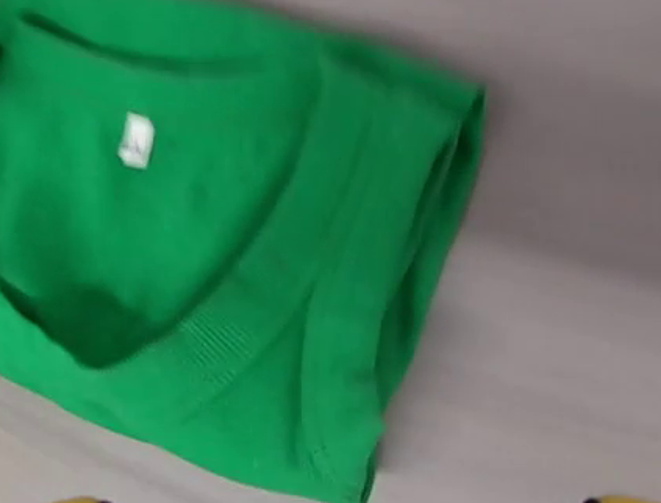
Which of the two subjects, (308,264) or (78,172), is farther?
(78,172)

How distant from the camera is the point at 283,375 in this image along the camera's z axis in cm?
22.2

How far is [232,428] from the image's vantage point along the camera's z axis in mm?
222

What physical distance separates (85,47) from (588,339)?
0.794 feet

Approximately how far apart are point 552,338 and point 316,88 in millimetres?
128

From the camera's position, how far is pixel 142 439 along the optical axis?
0.23 meters

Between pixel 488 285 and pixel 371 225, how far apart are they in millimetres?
49

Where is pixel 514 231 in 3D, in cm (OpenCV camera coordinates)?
(6.7, -0.7, 23.6)

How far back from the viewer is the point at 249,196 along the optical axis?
25.1 centimetres

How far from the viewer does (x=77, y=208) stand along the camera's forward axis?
0.26m

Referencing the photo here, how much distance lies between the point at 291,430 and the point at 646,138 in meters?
0.17

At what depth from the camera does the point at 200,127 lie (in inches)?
10.10

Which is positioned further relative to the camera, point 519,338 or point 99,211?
point 99,211

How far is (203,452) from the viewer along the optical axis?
0.735 ft

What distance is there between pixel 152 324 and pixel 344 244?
80mm

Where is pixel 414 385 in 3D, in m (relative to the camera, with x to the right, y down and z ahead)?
(0.030, 0.048, 0.235)

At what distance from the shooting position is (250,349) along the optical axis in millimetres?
222

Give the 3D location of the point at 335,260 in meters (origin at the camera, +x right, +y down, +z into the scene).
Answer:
(0.001, 0.003, 0.225)

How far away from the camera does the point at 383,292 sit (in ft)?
0.72

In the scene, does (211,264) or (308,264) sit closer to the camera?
(308,264)

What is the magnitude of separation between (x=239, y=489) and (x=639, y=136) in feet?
0.68
